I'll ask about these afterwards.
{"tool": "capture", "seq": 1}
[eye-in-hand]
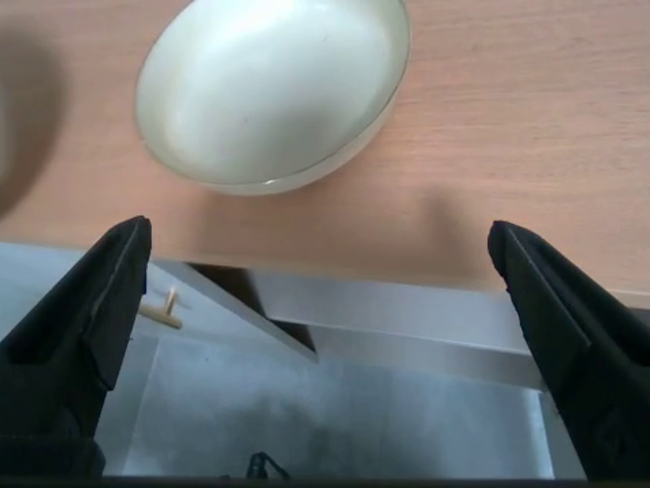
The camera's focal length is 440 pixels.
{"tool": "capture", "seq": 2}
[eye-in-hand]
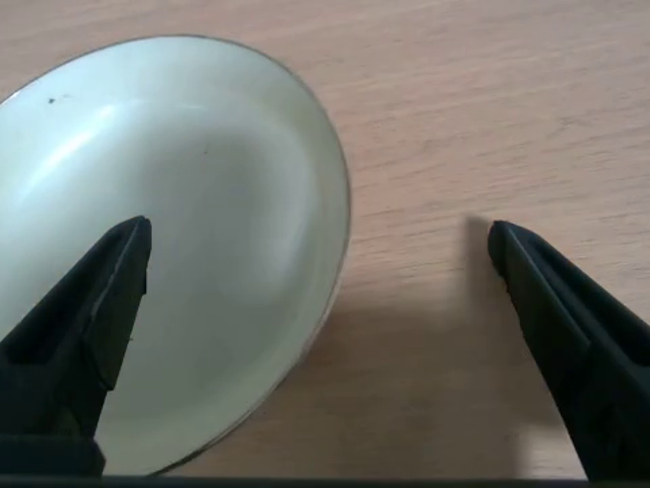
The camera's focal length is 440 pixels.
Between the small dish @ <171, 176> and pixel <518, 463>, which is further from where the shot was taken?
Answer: The small dish @ <171, 176>
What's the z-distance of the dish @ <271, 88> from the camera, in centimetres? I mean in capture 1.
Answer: 26.2 cm
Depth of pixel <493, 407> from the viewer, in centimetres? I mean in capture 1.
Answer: 83.5 cm
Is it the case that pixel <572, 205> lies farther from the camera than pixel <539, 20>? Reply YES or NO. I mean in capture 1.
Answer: NO
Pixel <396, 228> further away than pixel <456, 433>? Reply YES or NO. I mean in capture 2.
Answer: YES
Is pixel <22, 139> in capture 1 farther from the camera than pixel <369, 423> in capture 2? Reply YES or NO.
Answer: YES
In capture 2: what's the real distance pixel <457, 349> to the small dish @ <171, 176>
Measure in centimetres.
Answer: 12.0 cm
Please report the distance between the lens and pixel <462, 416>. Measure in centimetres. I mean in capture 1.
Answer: 84.0 cm
